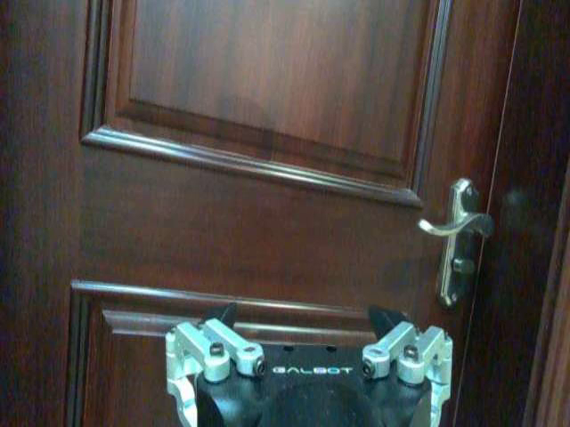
- In this picture, how far from the camera is point (369, 284)?
A: 436 mm
B: 290 mm
- A
- Going by depth from the camera, is point (135, 342) the nearer one relative to point (523, 45)?
A: Yes
B: No
- A
- the camera and the handle at pixel (455, 227) less than 700 mm apart?
A: No
B: Yes
- B
- Which one is closer up, point (306, 18) or point (65, 124)?
A: point (65, 124)
B: point (306, 18)
- A
- What distance is there between point (135, 342) and point (306, 18)?
A: 183 mm
B: 375 mm
- B
